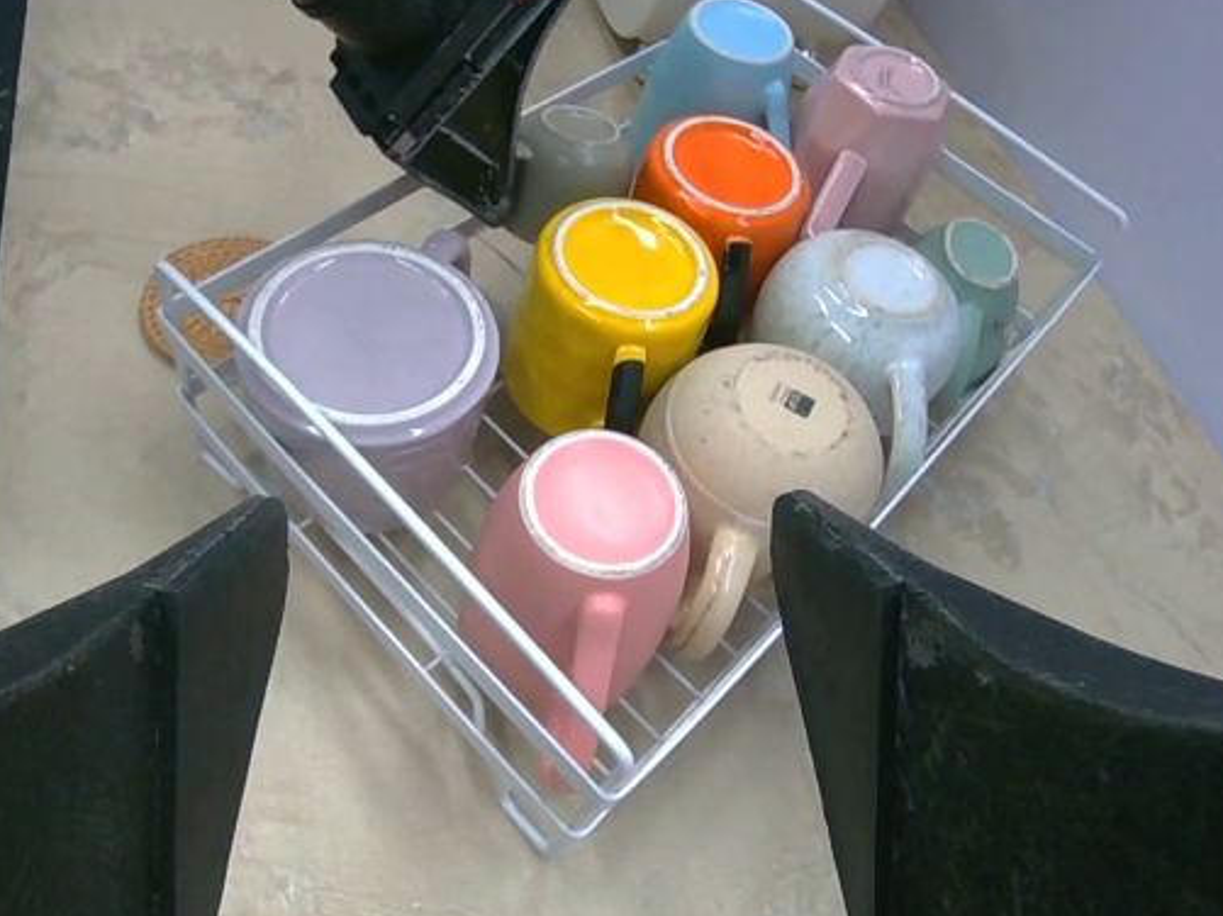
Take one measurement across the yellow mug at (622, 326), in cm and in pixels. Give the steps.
Physical size ≈ 7.8 cm
Opposite edges: (525, 296), (697, 350)
Apparent size = √((697 − 525)² + (350 − 296)²) = 180 px
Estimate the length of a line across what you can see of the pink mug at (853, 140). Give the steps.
Physical size ≈ 7.2 cm
Opposite edges: (795, 140), (941, 140)
Apparent size = 941 − 795 = 146 px
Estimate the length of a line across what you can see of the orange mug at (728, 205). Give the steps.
Physical size ≈ 9.0 cm
Opposite edges: (687, 118), (763, 278)
Apparent size = √((763 − 687)² + (278 − 118)²) = 177 px
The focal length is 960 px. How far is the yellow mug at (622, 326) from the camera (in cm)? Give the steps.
Depth = focal length × physical size / apparent size = 960 × 7.8 / 180 = 41.6 cm
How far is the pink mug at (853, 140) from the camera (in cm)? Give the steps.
Depth = focal length × physical size / apparent size = 960 × 7.2 / 146 = 47.3 cm
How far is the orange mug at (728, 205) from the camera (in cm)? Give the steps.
Depth = focal length × physical size / apparent size = 960 × 9.0 / 177 = 48.8 cm
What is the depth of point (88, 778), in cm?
8.3
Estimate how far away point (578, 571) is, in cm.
30.7
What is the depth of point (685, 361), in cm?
42.0
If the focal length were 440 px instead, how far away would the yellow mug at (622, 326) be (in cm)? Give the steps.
Depth = focal length × physical size / apparent size = 440 × 7.8 / 180 = 19.1 cm
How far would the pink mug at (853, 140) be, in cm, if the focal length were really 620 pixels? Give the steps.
Depth = focal length × physical size / apparent size = 620 × 7.2 / 146 = 30.6 cm
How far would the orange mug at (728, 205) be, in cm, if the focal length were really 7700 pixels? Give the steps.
Depth = focal length × physical size / apparent size = 7700 × 9.0 / 177 = 391.5 cm
